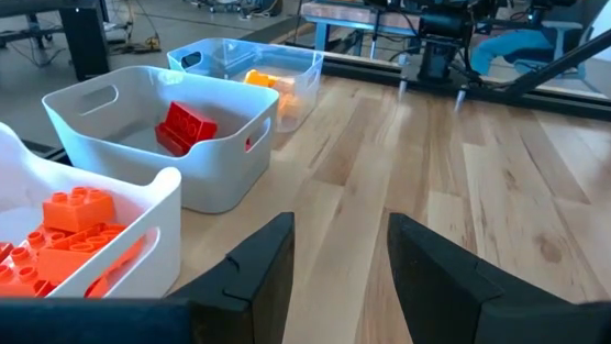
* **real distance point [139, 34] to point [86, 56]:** 3.5ft.
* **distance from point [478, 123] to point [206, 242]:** 1.5ft.
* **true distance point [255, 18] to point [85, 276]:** 16.2ft.
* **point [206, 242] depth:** 1.0ft.
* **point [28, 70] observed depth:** 9.8ft.
